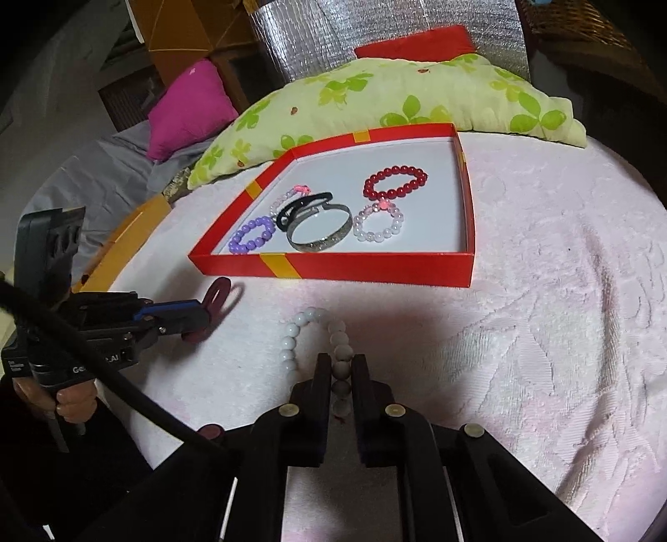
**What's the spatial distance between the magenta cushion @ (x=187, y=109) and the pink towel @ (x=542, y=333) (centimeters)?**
104.5 cm

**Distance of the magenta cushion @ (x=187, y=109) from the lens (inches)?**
23.6 in

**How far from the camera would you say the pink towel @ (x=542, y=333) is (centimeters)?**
11.4 cm

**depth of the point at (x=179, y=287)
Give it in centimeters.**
26.8 cm

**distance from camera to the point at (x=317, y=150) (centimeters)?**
36.7 cm

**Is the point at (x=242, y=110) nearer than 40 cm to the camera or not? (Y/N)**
N

